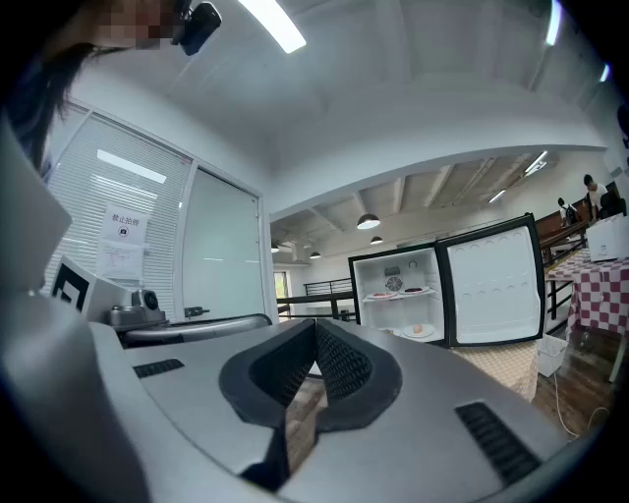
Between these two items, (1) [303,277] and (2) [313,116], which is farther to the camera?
(1) [303,277]

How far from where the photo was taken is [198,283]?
103.8cm

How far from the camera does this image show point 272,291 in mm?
1735

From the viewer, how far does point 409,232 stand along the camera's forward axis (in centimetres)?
481.2

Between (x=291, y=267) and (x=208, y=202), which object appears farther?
(x=291, y=267)

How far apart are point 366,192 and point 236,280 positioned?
4.049 meters

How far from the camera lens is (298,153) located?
2.070m

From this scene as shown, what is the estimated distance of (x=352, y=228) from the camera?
5630mm

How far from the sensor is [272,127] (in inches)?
85.36

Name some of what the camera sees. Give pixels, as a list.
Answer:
- fridge [399, 290]

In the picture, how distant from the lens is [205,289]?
108.7 cm

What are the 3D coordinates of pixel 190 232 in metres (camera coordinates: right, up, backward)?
(-1.076, 0.132, -1.056)

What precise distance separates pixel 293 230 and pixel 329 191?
362.5 cm

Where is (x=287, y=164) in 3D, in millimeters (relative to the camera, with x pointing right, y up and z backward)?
(-436, 1306, -2136)

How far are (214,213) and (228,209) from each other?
19.4cm

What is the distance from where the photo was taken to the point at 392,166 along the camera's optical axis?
1.406 meters

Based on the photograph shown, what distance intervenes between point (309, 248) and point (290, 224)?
59.82 inches

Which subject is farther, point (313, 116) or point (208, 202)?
point (313, 116)
